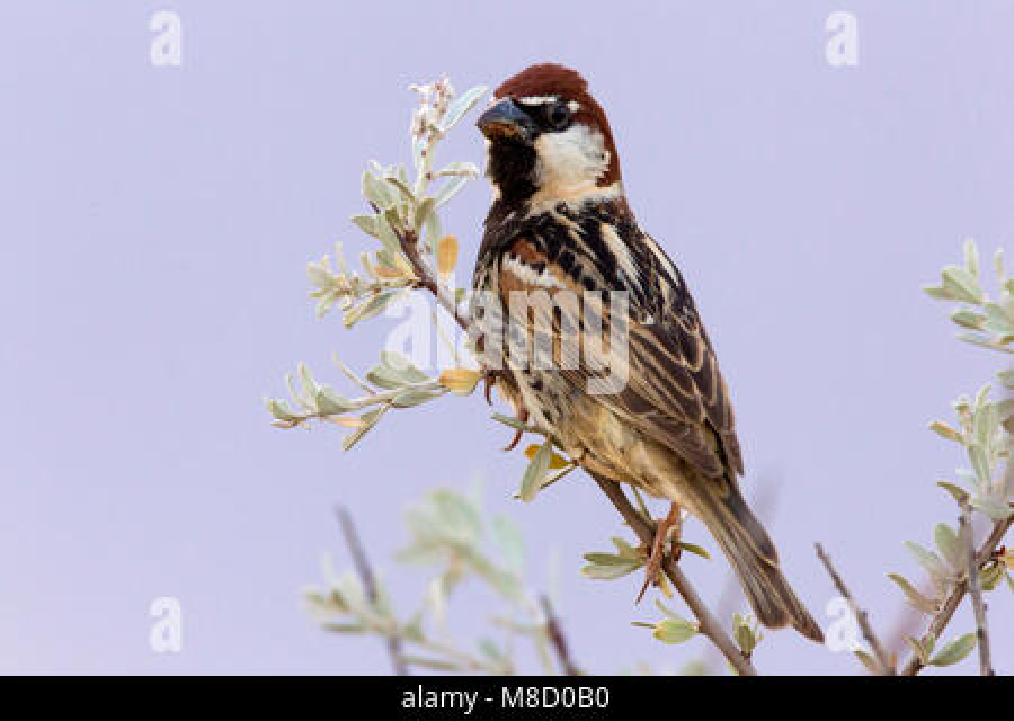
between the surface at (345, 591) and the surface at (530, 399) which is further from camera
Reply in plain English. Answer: The surface at (530, 399) lies farther out.
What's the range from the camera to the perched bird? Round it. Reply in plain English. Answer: 46 centimetres or so.
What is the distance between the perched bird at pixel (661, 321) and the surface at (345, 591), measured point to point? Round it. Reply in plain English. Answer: The distance is about 22 centimetres.
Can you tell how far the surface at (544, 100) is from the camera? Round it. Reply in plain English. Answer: The camera is 48 centimetres from the surface at (544, 100).
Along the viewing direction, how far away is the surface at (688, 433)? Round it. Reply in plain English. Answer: Estimated at 43 centimetres.
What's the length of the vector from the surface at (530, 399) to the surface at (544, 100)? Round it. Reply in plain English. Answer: My estimate is 9 centimetres.
